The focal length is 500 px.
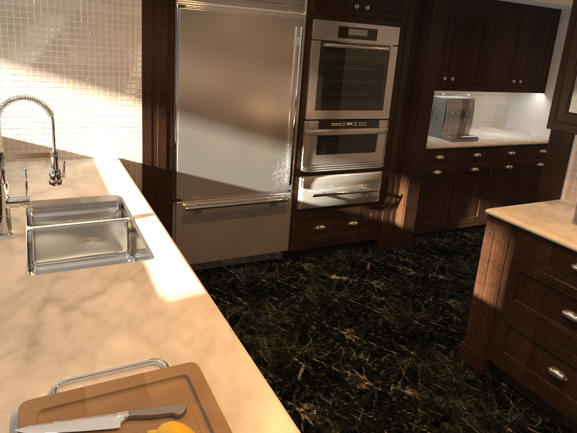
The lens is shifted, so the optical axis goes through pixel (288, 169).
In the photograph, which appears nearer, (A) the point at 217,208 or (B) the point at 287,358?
(B) the point at 287,358

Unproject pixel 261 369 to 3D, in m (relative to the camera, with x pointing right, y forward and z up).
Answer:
(-0.14, 2.64, -1.06)

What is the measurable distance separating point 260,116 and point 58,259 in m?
1.72

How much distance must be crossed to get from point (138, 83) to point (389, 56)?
1883 millimetres

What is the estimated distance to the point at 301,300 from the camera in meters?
3.36

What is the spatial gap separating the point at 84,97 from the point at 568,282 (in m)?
2.72

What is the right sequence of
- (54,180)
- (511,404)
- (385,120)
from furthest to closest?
(385,120) > (511,404) > (54,180)

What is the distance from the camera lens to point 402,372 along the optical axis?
2701 mm

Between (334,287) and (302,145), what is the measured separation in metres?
1.06

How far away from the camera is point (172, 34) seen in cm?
304

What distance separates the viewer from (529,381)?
2492 millimetres

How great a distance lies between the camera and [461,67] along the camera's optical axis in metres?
4.54

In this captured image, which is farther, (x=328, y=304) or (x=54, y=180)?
(x=328, y=304)

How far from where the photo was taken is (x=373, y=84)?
150 inches

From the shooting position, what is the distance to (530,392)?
2.55 meters

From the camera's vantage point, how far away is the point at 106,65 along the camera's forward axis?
2.92 m

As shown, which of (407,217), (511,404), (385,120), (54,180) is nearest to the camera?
(54,180)

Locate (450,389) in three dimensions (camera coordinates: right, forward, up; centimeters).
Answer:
(84, 259, -115)

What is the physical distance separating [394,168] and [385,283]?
0.98 metres

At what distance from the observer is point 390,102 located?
12.9 feet

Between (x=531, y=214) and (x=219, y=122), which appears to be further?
(x=219, y=122)

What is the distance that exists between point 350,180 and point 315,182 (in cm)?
31

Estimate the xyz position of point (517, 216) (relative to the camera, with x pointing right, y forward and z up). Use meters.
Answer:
(1.18, 2.55, -0.24)
